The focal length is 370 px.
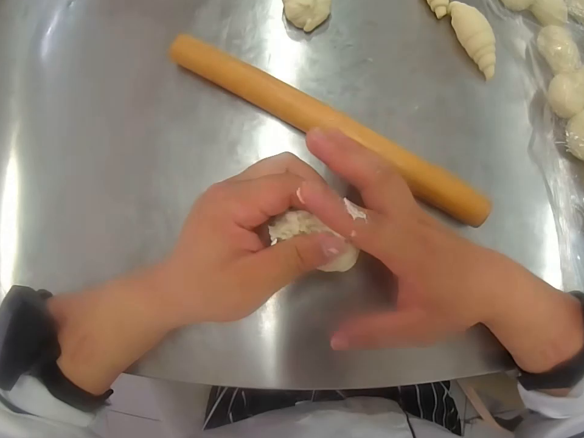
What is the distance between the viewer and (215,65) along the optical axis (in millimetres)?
286

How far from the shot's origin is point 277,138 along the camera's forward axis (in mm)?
294

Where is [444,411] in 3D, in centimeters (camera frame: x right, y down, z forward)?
(19.9, 27.2, 43.4)

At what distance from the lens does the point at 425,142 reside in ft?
0.966

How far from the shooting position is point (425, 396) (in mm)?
429

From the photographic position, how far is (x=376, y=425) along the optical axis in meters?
0.294

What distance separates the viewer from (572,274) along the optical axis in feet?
0.952

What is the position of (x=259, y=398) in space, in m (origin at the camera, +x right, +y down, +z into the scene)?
(-0.050, 0.236, 0.450)

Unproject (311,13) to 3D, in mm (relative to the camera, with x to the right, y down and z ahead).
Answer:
(12, -179, 290)

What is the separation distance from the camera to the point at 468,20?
0.291 meters

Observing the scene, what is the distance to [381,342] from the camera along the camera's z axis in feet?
0.704

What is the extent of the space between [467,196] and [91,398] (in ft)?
1.078

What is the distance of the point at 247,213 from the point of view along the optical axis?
195 mm

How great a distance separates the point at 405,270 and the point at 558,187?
21.5 cm
